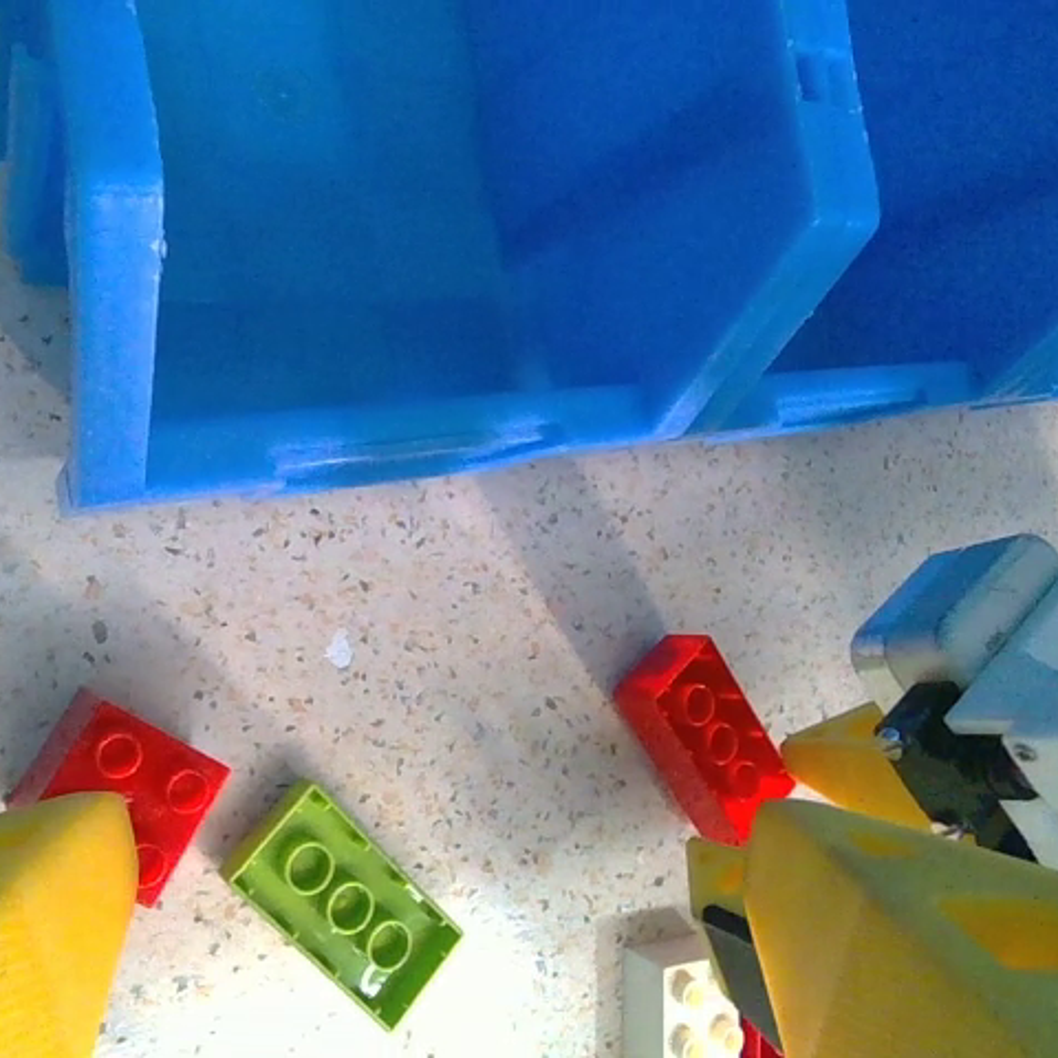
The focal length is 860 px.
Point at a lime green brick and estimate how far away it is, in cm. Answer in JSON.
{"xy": [316, 876], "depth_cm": 21.9}
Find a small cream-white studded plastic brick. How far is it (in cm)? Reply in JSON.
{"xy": [677, 1015], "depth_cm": 25.8}
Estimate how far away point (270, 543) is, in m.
0.231
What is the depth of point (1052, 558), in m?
0.164
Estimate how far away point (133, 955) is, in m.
0.206
